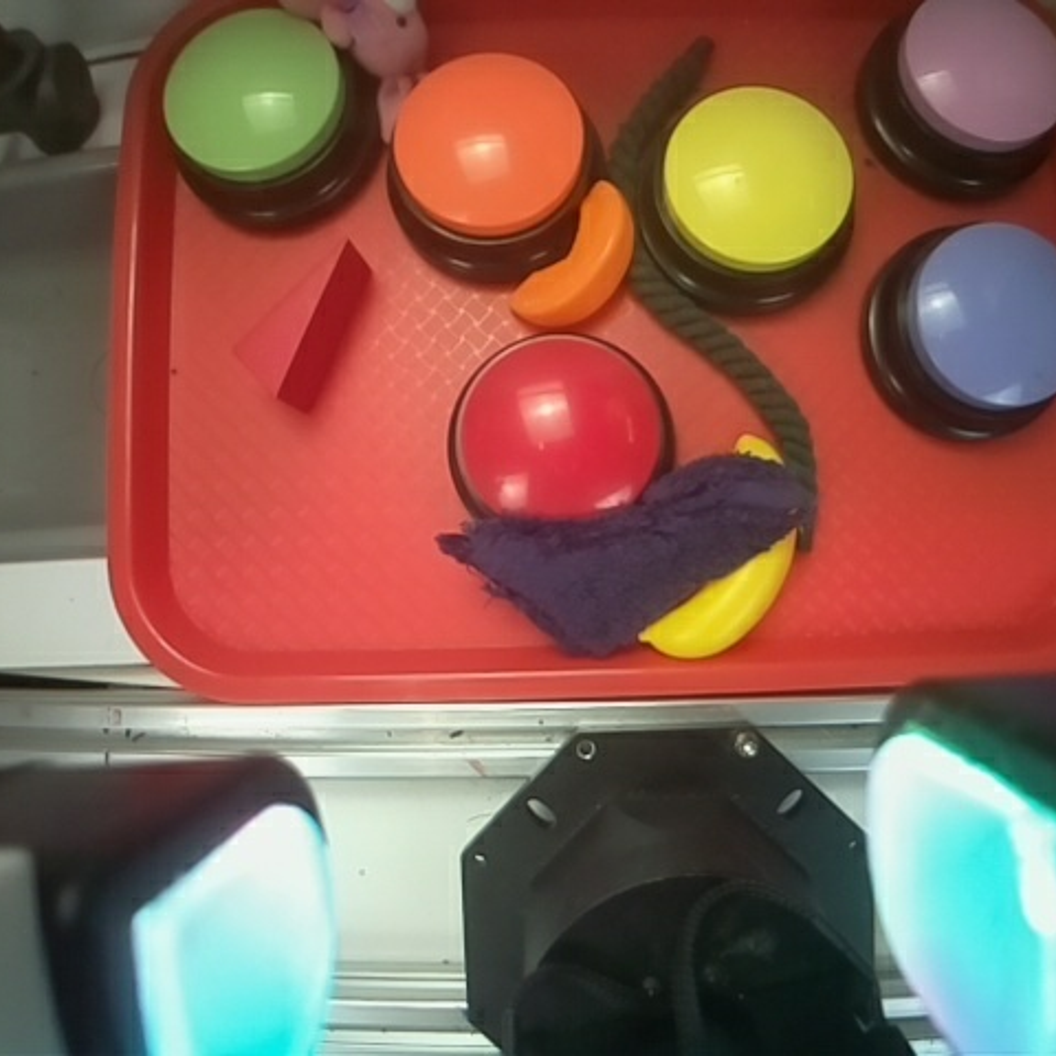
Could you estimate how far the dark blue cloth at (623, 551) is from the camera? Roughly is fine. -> Around 0.24 meters.
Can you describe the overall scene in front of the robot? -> A red tray holds several round push buttons in different colours, along with a dark rope, a fuzzy cloth, a wedge-shaped block and some curved toy-like pieces. A small pink plush toy is partly visible near the top edge. Parts of the gripper show at the bottom, with a black mount and metal rails beyond the tray.
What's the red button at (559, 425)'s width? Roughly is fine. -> Just about 0.08 meters.
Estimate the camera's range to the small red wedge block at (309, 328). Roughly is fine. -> Somewhere near 0.26 meters.
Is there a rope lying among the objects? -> Yes, there is.
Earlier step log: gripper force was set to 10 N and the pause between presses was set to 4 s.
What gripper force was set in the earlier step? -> 10 N
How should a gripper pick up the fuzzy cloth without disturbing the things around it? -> Pinch a raised fold of the fabric and lift it slowly straight up.
